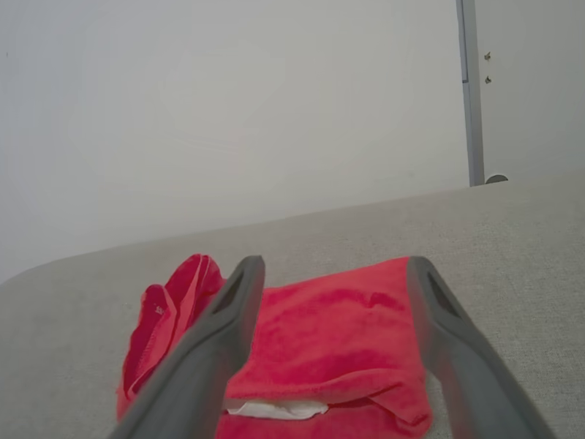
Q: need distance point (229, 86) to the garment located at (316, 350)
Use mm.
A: 527
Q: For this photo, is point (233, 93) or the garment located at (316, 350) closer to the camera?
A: garment located at (316, 350)
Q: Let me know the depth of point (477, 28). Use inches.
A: 21.4
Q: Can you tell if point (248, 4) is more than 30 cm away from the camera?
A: Yes.
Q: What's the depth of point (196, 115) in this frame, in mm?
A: 669
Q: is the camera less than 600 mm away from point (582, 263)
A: Yes.
